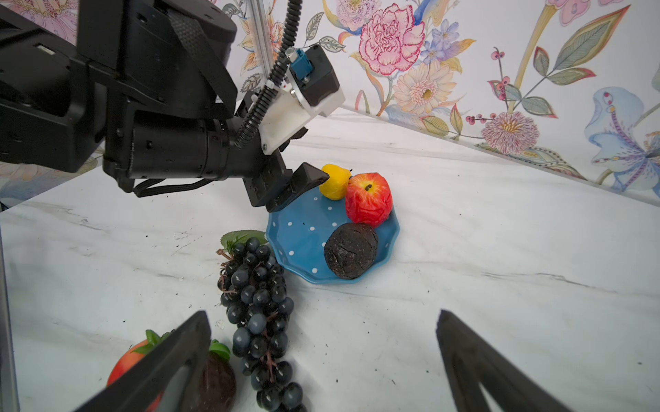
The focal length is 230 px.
<question>how far is the blue polka-dot fruit bowl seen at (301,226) off the gripper centerline, left or right?</question>
<answer>Something like 1.4 inches left.</answer>
<question>Does the TCP fall short of the small yellow fruit after 20 inches along its heading? (Y/N)</question>
<answer>N</answer>
<question>left/right distance from the fingertips to the small yellow fruit</question>
<answer>I'd say 0.6 inches right.</answer>
<question>How far is the blue polka-dot fruit bowl beyond where the jaws currently end, along the gripper axis?</question>
<answer>Roughly 9.5 inches.</answer>
